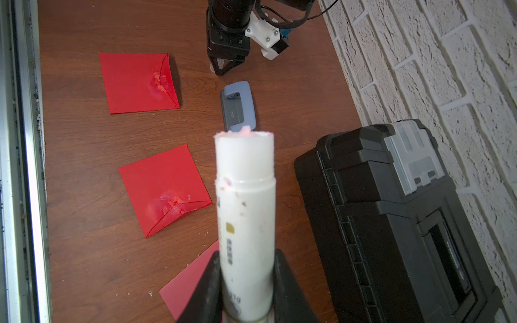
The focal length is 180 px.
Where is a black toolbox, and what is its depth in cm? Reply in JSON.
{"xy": [404, 265], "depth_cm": 23.4}
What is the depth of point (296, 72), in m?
0.491
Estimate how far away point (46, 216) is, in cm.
23.9
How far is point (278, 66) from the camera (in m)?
0.468
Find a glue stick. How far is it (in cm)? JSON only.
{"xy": [245, 149], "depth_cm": 6.1}
